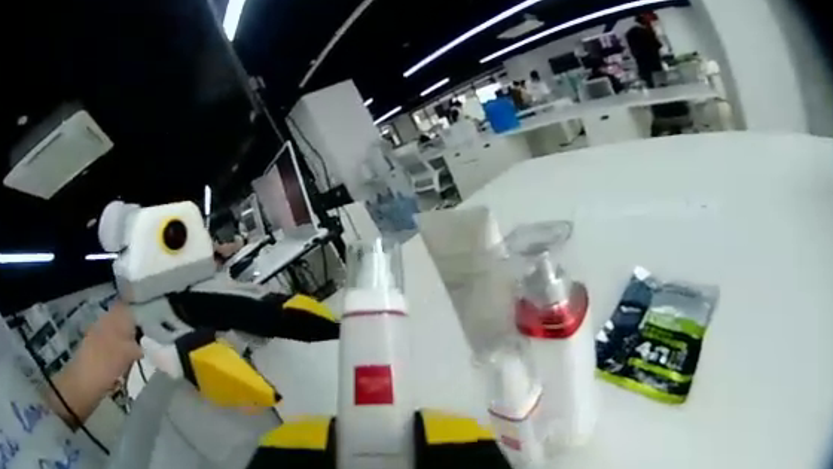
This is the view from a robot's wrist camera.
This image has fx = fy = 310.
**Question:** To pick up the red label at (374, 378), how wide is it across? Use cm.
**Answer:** 1.3 centimeters

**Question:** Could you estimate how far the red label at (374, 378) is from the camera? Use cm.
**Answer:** 10.9 centimeters

